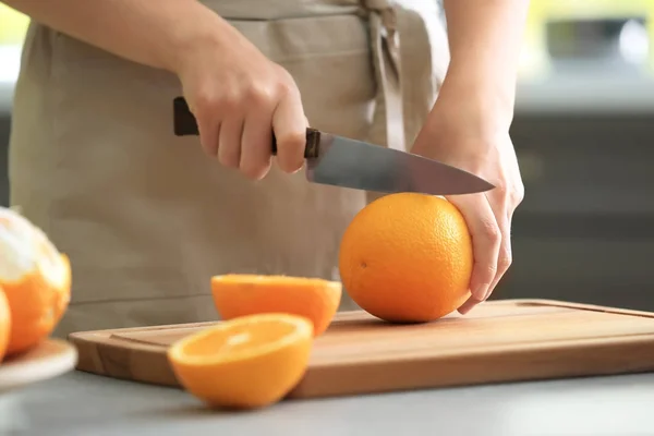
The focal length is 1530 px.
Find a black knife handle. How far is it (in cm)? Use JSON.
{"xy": [191, 128], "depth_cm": 106.0}
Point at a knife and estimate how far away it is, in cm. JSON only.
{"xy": [363, 162], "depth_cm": 100.9}
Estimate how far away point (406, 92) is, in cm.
120.1
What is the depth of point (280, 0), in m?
1.163
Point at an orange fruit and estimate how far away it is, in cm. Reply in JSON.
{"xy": [244, 360], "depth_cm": 79.4}
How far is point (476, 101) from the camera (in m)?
1.093
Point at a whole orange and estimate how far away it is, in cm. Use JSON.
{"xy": [407, 257], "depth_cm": 99.0}
